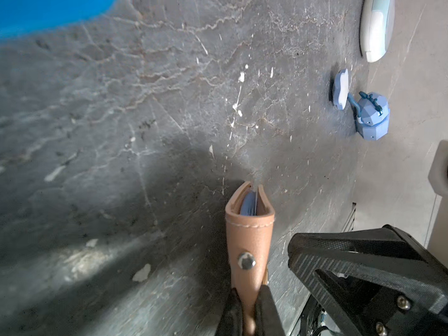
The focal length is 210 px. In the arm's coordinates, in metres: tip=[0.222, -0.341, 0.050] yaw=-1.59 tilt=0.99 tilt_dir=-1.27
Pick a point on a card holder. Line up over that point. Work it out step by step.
Card holder: pixel (250, 240)
Where the gripper would land: (186, 270)
Offset right in the image ~ -0.006 m (measured parallel to the ground, though from here the point appears right of the landing spot)
Offset up in the image ~ 0.032 m
Image right, in the arm's axes = (cos(yaw), sin(yaw)) = (cos(-1.59), sin(-1.59)) = (-0.019, -1.000)
Image up, in the arm's axes = (-sin(yaw), cos(yaw)) = (1.000, -0.019)
Move = offset right * image right + offset up * image up = -0.006 * (-0.019, -1.000) + 0.032 * (1.000, -0.019) = (0.032, 0.005) m
New position = tip + move = (0.222, -0.341) + (0.032, 0.005) = (0.254, -0.336) m
Length of the move = sqrt(0.032**2 + 0.005**2) = 0.032 m
Lined up before moving (within 0.02 m)? 0.032 >= 0.02, so no
